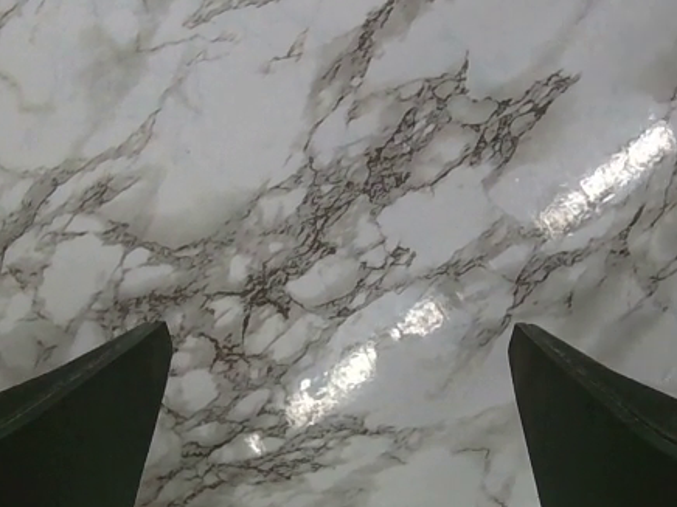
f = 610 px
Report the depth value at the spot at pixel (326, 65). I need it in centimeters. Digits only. 33.6
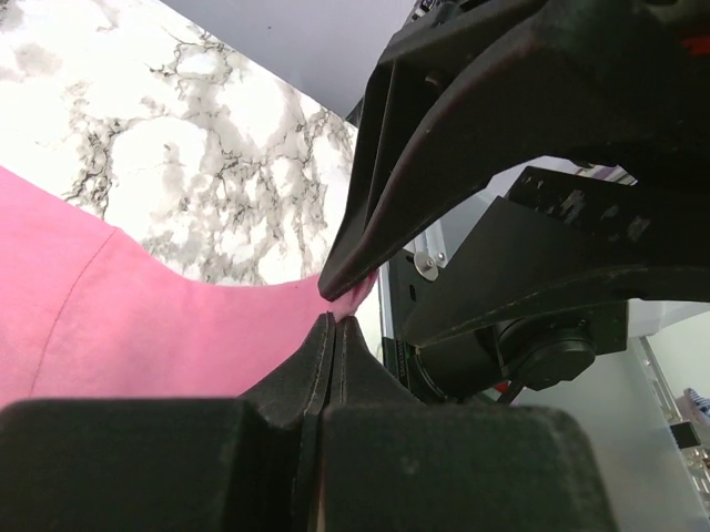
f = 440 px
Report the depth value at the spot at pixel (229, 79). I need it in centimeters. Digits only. 35.3
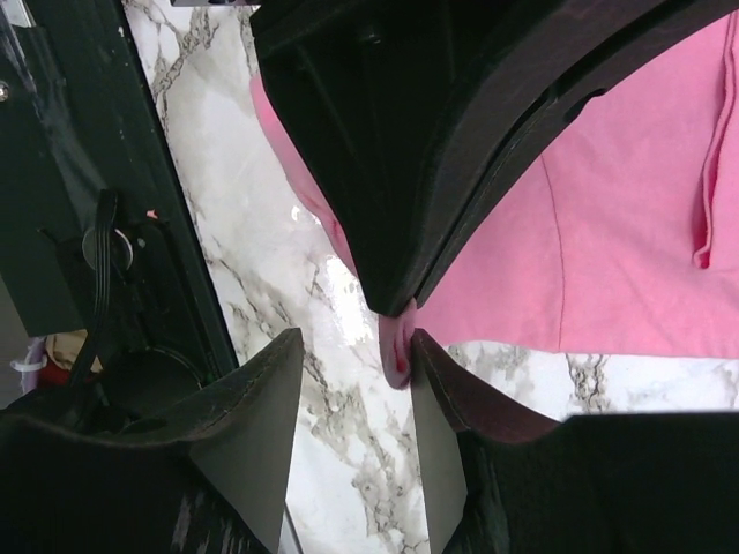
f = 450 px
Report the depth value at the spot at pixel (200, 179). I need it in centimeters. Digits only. 24.4
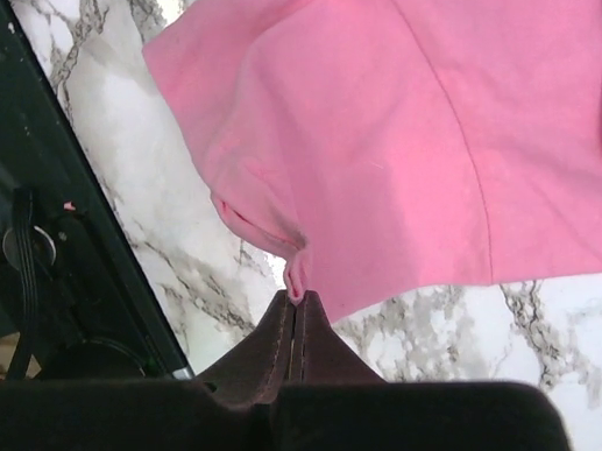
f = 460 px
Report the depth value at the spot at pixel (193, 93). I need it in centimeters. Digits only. 23.1
